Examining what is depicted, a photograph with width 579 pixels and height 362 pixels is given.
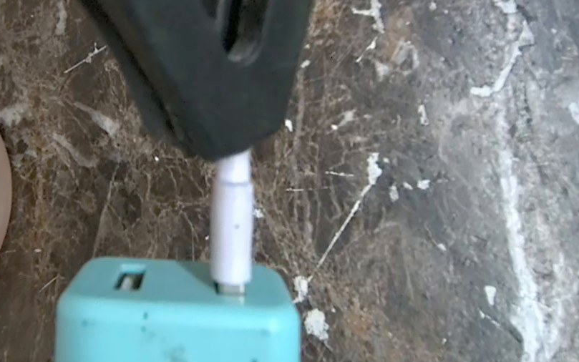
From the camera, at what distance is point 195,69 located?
0.07 m

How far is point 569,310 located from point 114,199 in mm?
160

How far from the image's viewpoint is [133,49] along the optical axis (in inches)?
2.54

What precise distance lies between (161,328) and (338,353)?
0.12 meters

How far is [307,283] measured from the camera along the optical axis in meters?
0.19

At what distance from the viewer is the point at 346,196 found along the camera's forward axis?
0.19 metres

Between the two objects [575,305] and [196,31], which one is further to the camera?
[575,305]

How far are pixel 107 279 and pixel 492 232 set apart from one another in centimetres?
14.6

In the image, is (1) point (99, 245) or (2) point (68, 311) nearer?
(2) point (68, 311)

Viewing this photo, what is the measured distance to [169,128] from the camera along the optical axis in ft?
0.26

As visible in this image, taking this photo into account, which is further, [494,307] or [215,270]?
[494,307]

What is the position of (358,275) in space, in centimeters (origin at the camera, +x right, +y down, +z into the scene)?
(2.2, 3.0, 18.7)

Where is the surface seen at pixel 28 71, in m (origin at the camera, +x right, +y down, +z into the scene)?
(-0.116, -0.045, 0.192)

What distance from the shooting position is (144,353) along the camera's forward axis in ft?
0.24

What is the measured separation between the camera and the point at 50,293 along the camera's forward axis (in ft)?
0.60

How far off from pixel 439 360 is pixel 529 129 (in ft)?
0.27

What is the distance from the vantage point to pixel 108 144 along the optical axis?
189 millimetres

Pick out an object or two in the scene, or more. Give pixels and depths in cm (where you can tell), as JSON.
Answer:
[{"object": "white cable plug", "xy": [233, 217]}, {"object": "light teal cube adapter", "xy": [176, 342], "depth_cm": 7.6}]
